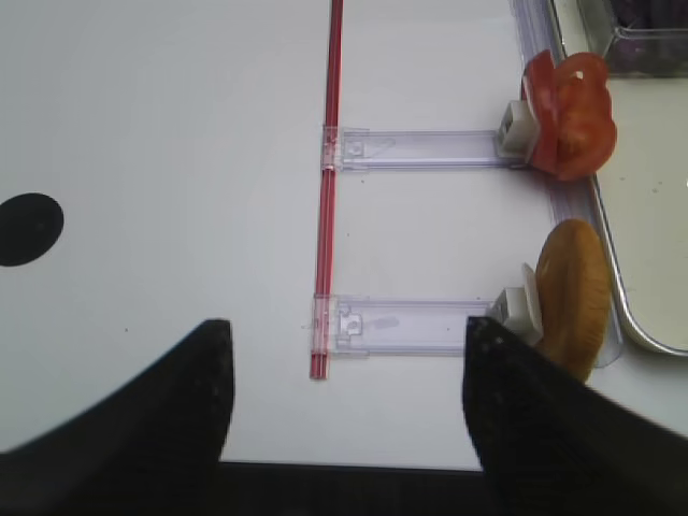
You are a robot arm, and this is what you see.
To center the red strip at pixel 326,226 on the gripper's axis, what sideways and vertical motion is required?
1.2 cm to the left / 6.3 cm down

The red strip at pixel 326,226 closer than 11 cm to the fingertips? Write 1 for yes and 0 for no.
0

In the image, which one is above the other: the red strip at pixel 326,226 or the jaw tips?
the red strip at pixel 326,226

